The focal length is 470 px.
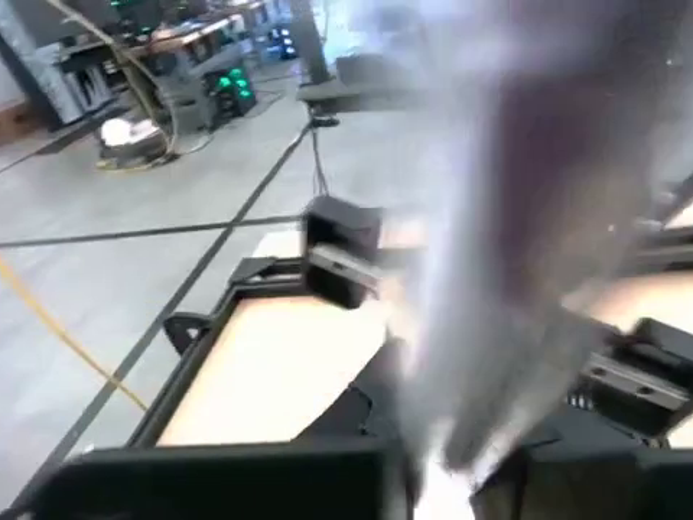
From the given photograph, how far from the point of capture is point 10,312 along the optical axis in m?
2.571

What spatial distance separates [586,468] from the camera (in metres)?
0.043

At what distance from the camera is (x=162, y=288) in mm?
2412

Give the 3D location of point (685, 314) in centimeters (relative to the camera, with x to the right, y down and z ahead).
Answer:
(36.8, 5.9, 47.4)

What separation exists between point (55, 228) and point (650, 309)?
147.30 inches

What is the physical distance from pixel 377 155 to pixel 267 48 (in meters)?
3.112

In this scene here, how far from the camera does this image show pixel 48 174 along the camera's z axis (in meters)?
4.531

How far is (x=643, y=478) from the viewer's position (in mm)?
35

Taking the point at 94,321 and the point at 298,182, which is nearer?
the point at 94,321

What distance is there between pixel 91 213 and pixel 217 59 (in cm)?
197.2

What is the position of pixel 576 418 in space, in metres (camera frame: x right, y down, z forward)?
(0.032, 0.022, 0.063)

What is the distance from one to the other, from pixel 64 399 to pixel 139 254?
3.450ft

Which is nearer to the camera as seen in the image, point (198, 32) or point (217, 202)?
point (217, 202)

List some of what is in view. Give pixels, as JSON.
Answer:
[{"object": "blurred toothbrush packet", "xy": [527, 247]}]

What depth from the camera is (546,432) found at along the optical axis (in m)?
0.060

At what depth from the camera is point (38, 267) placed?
9.654 feet

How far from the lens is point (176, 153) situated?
416.4 centimetres

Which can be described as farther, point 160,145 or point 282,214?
point 160,145
